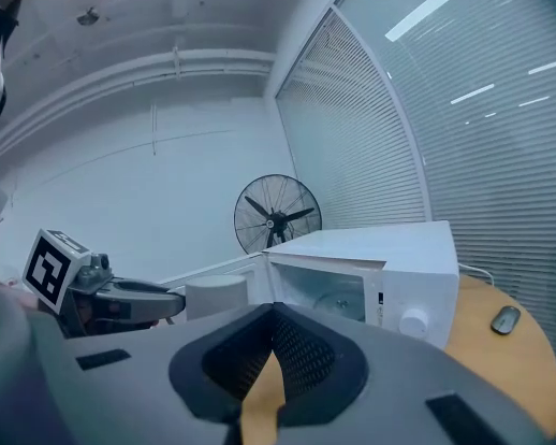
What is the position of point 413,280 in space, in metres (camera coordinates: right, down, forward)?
(0.165, 0.069, 0.159)

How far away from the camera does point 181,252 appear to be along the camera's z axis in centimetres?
139.6

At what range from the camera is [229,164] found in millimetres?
1587

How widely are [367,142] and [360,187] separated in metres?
0.270

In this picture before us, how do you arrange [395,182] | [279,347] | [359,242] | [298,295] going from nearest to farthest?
[279,347] < [359,242] < [298,295] < [395,182]

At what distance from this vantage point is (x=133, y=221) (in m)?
1.256

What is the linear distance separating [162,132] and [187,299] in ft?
6.378

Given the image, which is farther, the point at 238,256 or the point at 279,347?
the point at 238,256

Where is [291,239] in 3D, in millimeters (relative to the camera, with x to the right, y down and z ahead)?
(116, 143, 1384)

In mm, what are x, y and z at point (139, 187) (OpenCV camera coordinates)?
(-1369, -350, 1287)

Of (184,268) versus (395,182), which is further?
(184,268)

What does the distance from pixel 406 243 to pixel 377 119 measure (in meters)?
0.790

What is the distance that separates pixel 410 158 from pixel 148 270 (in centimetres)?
211.9

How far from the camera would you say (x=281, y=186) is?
1261mm

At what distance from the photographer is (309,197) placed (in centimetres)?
117.8

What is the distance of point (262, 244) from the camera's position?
4.585 ft

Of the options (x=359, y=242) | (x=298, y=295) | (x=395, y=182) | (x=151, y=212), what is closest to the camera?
(x=359, y=242)

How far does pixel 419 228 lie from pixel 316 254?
26.5 cm

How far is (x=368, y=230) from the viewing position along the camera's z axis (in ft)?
1.444

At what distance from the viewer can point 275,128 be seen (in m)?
1.682

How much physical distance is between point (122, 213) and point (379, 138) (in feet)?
7.042

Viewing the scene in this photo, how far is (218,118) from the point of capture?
1.577 metres

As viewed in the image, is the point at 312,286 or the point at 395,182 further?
the point at 395,182
